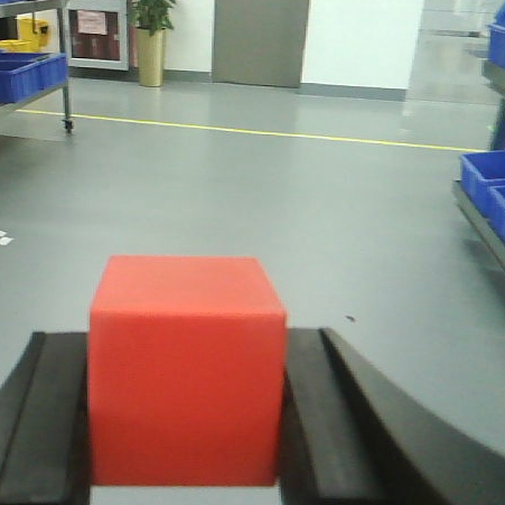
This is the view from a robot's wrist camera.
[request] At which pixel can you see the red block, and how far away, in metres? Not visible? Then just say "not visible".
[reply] 187,387, 0.093 metres
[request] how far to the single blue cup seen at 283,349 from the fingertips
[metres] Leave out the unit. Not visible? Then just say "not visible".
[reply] not visible
